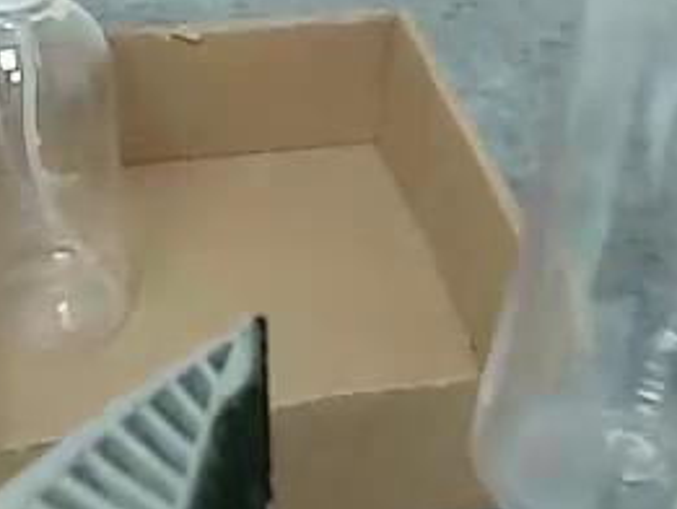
Given pixel column 86, row 302 and pixel column 198, row 419, return the one farther from the camera. pixel column 86, row 302
please estimate depth for the box at column 320, row 198
Report lengths in centimeters. Number only. 43.4
Please report the distance between the lens and pixel column 439, row 497. Report lengths in centimeters. Number only. 31.8
the depth at pixel column 255, row 385 in centimeters? Number only. 12.0
Range to pixel column 115, row 445 in centimeters? Number only. 10.6
i need the depth for pixel column 213, row 375
Report lengths in centimeters. Number only. 11.7
Tell me how far into the scene pixel column 172, row 229 sits, measured from the camera. Report lengths in centimeters. Number only. 42.2
